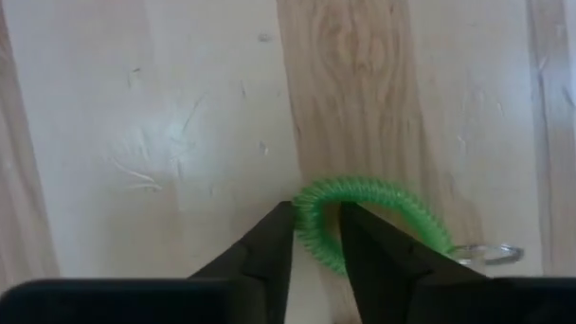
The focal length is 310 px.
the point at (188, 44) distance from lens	10.0 centimetres
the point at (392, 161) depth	10.9 centimetres
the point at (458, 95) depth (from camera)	10.9 centimetres
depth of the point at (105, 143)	10.1 centimetres
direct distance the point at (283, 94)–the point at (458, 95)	6.3 centimetres
